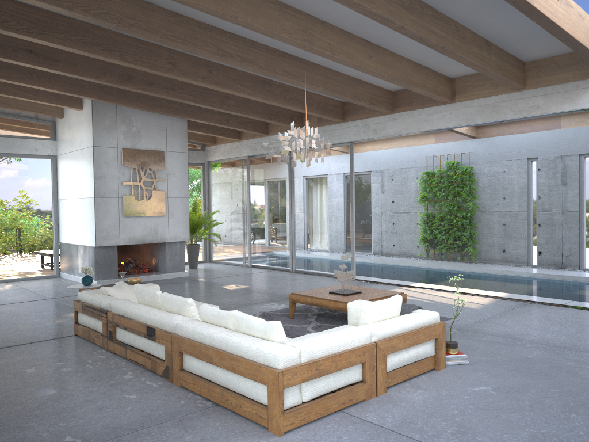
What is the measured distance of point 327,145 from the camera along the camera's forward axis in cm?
606

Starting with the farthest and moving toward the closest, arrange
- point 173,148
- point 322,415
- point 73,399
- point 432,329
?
point 173,148, point 432,329, point 73,399, point 322,415

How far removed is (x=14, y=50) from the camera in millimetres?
7141

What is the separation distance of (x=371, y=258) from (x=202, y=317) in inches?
406

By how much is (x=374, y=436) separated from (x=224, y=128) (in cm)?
992

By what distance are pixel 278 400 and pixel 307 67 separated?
565 cm

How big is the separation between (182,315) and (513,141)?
9.90 metres

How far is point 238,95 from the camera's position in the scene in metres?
8.44

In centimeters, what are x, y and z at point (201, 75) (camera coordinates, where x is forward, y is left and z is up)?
(783, 143, 223)

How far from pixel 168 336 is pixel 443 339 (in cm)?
240

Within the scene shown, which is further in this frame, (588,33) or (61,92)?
(61,92)

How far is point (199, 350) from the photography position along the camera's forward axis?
3.96 meters

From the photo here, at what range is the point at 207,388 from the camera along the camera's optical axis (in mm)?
3893

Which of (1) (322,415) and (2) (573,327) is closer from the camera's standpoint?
(1) (322,415)

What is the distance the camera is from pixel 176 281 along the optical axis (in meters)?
10.3

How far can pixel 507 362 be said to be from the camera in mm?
4730

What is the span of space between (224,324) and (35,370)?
2018 mm

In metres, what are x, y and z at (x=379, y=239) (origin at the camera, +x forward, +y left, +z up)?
(14.88, -2.47, -0.55)

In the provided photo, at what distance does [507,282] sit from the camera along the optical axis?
391 inches

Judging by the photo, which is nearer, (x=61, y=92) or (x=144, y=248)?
(x=61, y=92)

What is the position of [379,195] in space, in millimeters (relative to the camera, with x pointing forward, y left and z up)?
(14814, -2481, 743)

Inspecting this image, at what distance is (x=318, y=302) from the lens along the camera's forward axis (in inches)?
246

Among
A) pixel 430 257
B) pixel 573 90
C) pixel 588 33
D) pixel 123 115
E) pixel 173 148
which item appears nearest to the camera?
pixel 588 33
